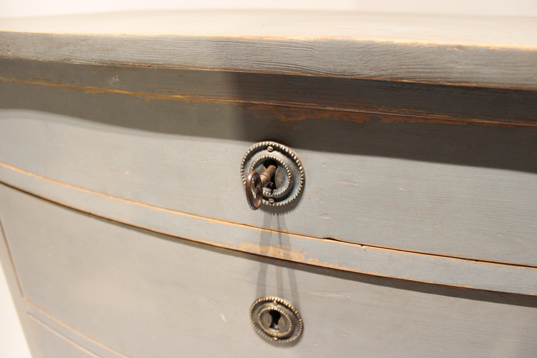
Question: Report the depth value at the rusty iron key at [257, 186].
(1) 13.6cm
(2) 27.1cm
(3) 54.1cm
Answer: (2)

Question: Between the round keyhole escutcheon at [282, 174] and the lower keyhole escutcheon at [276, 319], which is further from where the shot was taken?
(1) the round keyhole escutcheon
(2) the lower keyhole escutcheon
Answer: (2)

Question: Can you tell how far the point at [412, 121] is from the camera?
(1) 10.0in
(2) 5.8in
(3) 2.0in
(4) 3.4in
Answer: (1)

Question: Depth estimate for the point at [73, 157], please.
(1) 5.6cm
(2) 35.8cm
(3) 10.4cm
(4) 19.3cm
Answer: (2)

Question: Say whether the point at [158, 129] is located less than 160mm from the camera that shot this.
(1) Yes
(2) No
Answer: (2)

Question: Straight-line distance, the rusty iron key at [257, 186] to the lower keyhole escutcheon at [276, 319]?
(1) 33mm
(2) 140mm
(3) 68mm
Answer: (2)

